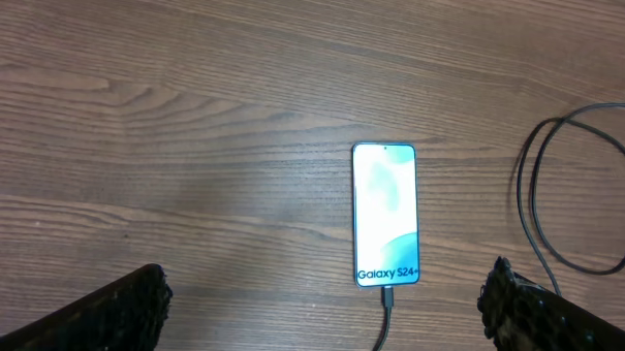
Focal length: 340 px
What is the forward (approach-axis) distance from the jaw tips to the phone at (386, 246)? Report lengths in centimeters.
22.3
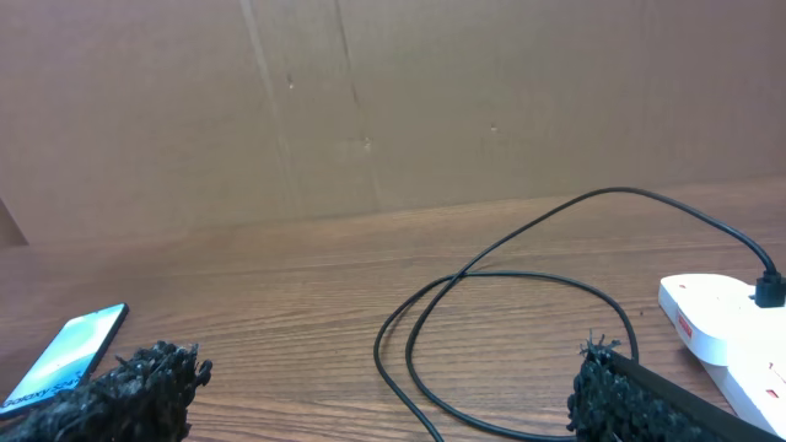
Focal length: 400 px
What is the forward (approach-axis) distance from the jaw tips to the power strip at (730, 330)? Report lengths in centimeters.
13.3
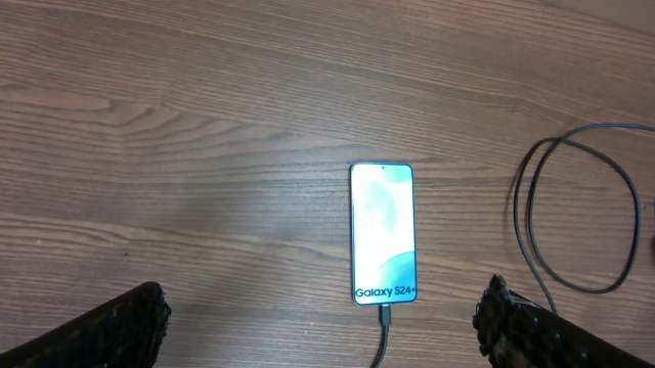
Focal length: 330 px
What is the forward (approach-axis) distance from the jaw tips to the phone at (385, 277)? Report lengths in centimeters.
21.5
